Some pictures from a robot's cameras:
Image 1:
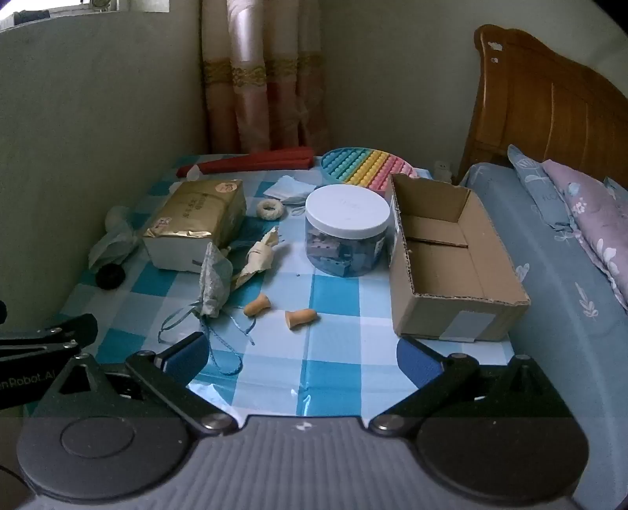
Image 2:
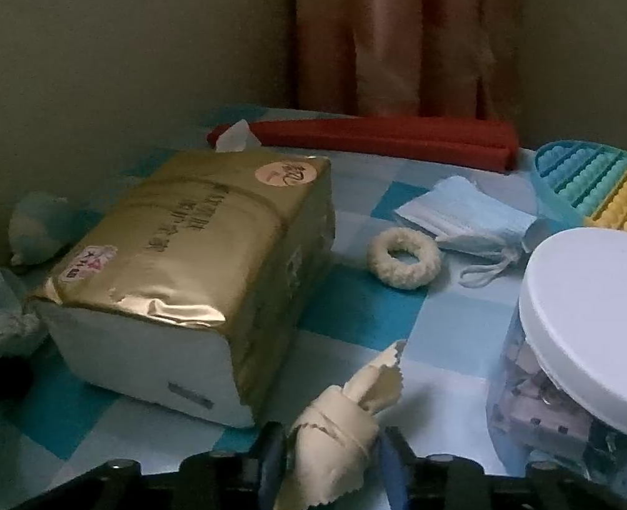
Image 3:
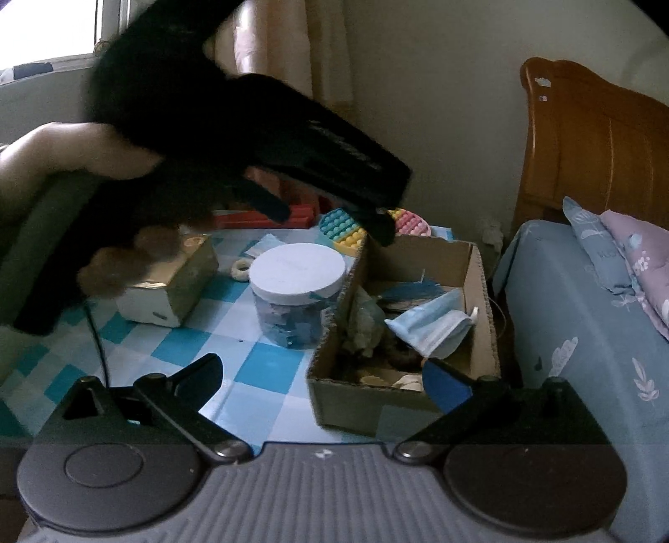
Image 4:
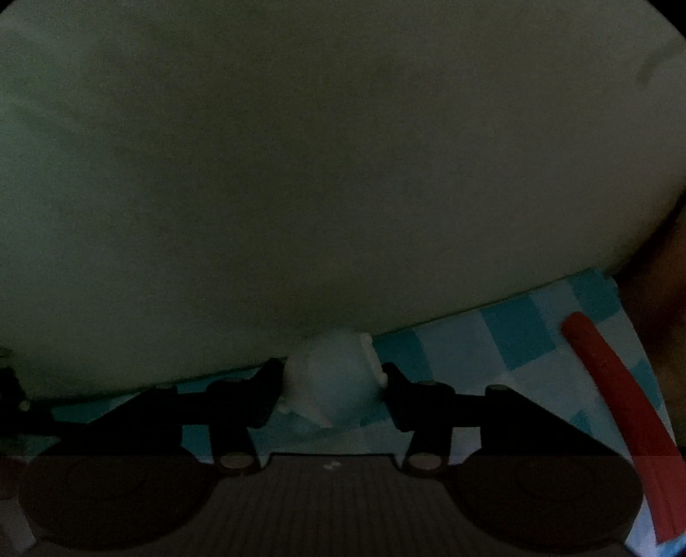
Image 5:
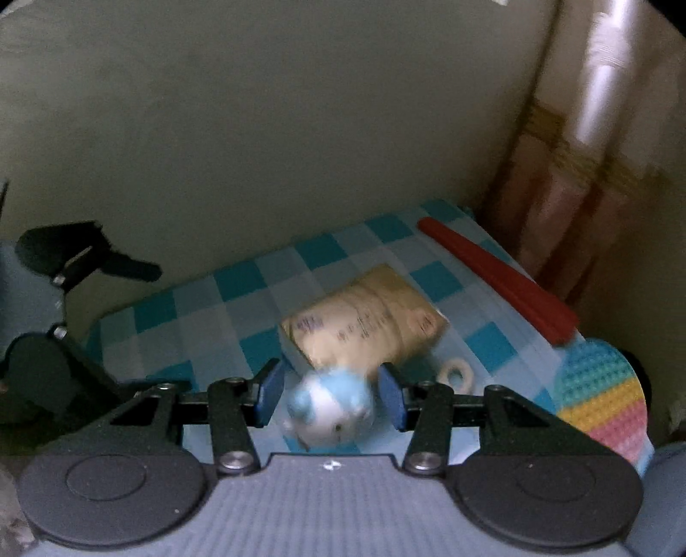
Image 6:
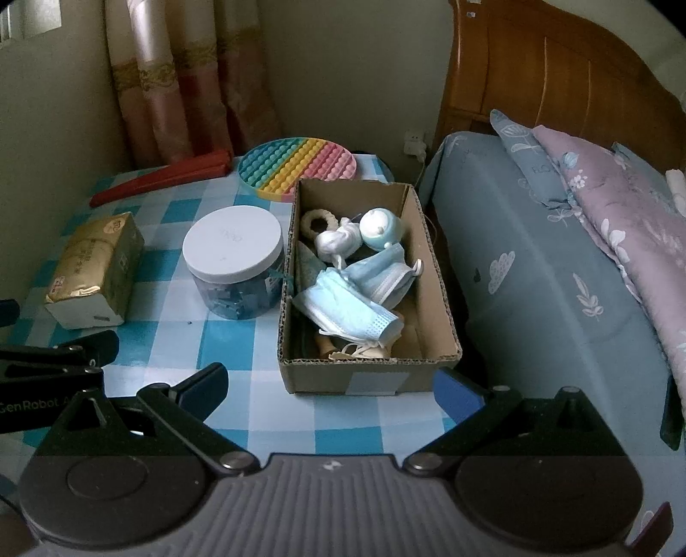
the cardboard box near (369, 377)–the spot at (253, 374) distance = 0.106 meters
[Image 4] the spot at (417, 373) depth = 0.196 meters
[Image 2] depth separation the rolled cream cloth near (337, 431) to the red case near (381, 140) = 0.237 meters
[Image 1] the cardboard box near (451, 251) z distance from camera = 0.367 meters
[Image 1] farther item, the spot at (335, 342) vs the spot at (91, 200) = The spot at (91, 200)
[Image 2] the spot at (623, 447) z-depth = 0.108 meters
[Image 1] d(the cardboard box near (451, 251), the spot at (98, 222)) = 0.518 meters
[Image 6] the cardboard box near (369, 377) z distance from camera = 0.230 meters
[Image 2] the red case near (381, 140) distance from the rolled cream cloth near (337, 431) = 0.286 meters
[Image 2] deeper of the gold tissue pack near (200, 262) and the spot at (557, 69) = The spot at (557, 69)
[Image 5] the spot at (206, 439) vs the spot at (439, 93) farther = The spot at (439, 93)
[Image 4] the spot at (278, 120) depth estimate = 0.070 meters
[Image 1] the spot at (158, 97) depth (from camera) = 0.445 meters
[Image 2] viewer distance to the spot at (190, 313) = 0.147 meters
